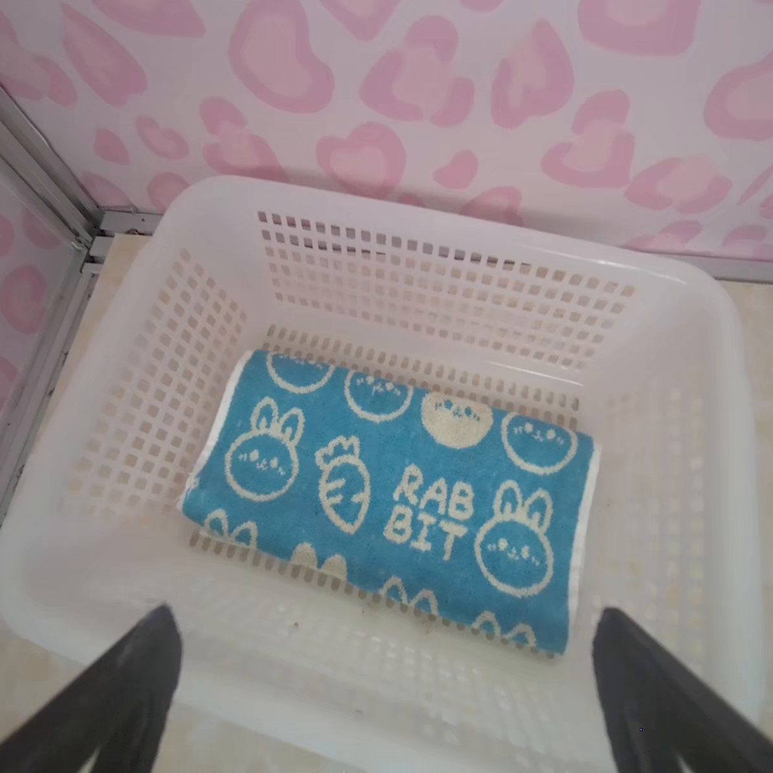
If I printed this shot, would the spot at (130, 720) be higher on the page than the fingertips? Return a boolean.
False.

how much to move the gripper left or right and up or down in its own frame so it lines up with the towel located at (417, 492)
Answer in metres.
Move 0.026 m to the right and 0.105 m down.

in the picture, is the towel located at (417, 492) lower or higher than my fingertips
In the picture, the towel located at (417, 492) appears higher than the fingertips.

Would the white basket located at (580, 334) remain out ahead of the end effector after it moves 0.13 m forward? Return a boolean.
true

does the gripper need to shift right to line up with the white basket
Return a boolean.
true

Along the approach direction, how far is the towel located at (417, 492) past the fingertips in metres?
Estimated 0.171 m.

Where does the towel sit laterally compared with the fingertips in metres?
About 0.026 m to the right, I think.

